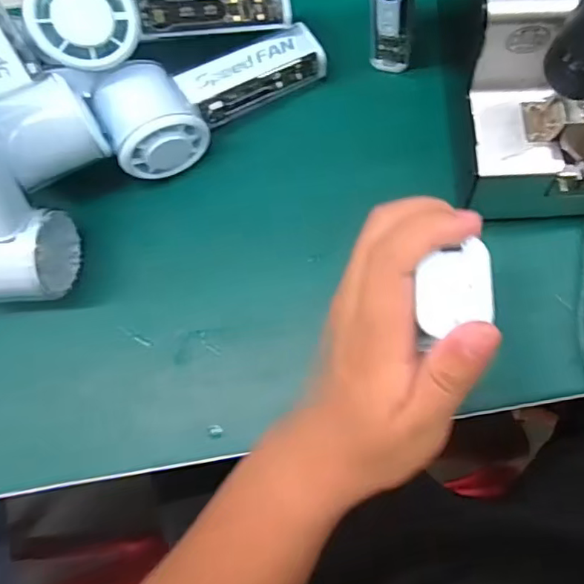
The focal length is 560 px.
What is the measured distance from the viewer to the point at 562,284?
33.4cm

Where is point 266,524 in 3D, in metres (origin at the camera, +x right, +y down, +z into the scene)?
(-0.007, 0.100, 0.263)

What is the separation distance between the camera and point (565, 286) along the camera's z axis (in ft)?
1.093

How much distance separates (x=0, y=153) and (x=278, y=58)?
177 millimetres

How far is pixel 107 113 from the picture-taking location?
0.377 meters

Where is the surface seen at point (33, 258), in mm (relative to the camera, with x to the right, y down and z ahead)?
(-140, -22, 352)

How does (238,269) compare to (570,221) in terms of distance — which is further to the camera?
(238,269)

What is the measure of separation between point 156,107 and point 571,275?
29.0 centimetres

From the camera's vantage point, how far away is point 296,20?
38.6 cm

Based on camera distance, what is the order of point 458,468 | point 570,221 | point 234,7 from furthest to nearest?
1. point 458,468
2. point 234,7
3. point 570,221

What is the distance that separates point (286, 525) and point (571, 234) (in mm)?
234

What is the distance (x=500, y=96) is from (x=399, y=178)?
0.148 metres

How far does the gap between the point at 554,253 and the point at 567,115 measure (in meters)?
0.100

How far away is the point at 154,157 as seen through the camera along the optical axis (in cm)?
38.1

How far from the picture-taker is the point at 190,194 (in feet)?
1.407

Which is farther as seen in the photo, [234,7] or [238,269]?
[238,269]

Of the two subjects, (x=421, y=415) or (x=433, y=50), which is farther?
(x=433, y=50)

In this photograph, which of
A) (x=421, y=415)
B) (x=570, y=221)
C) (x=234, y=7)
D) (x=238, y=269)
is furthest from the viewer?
(x=238, y=269)

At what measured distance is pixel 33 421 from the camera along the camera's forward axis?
420 millimetres

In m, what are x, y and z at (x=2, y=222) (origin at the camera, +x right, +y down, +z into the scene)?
(-0.156, -0.041, 0.348)

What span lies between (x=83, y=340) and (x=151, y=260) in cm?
6.8

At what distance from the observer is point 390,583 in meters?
0.368

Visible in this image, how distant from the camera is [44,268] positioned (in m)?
0.364
